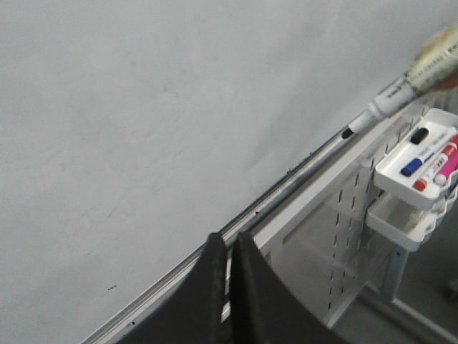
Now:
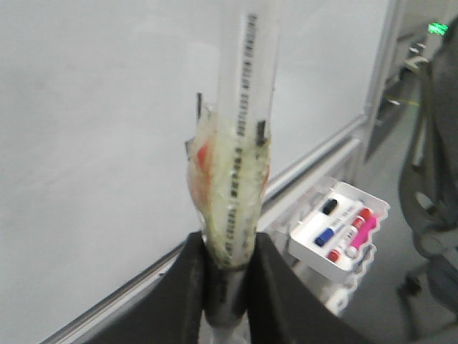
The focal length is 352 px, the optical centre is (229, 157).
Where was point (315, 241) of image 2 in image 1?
[401, 172]
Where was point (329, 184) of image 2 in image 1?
[419, 112]
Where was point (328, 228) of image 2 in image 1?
[416, 159]
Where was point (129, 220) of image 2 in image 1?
[230, 173]
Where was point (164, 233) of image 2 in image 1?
[258, 179]
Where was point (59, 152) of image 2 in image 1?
[180, 132]
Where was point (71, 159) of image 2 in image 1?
[188, 136]
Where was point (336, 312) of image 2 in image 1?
[423, 236]
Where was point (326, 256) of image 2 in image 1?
[413, 186]
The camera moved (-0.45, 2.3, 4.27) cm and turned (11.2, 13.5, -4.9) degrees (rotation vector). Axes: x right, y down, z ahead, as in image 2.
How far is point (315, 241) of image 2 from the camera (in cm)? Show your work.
Match in image 1: (401, 172)
Lens distortion: small
Corrected for the turn = (401, 172) rotated by (-11.2, -13.5, 4.9) degrees = (306, 249)
Parallax in x = 306 - 315 = -9 px, too small to triangulate
Depth by eye ≈ 50.4 cm
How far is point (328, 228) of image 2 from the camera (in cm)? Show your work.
Match in image 1: (416, 159)
Lens distortion: small
Corrected for the turn = (416, 159) rotated by (-11.2, -13.5, 4.9) degrees = (319, 237)
Parallax in x = 319 - 328 = -9 px, too small to triangulate
Depth by eye ≈ 52.4 cm
